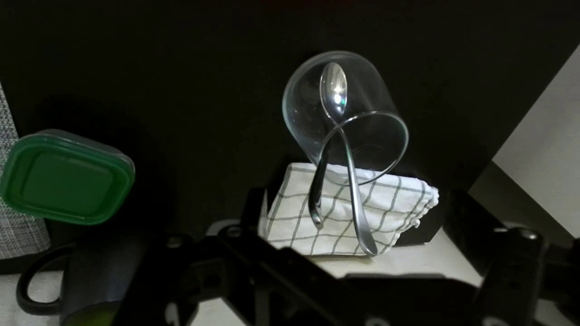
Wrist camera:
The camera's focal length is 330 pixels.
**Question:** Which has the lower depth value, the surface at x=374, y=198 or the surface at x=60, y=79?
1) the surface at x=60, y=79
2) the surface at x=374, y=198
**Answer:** 1

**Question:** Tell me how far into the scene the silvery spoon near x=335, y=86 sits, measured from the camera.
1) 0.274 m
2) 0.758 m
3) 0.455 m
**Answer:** 1

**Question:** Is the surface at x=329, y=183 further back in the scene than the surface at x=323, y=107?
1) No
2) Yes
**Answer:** 2

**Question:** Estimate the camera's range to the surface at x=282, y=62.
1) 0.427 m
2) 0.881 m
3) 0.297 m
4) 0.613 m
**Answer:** 3

